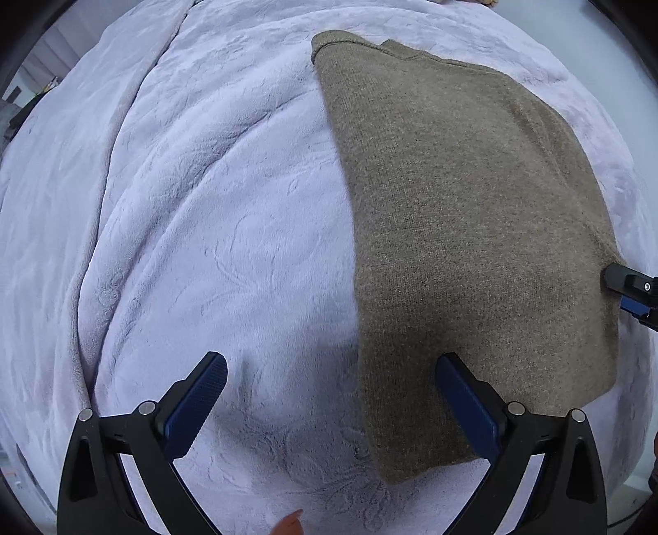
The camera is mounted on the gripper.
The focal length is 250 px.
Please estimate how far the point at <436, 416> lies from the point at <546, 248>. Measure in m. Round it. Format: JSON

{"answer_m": 0.13}

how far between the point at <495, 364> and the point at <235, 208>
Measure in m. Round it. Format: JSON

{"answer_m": 0.19}

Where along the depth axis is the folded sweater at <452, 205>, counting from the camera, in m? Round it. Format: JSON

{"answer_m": 0.13}

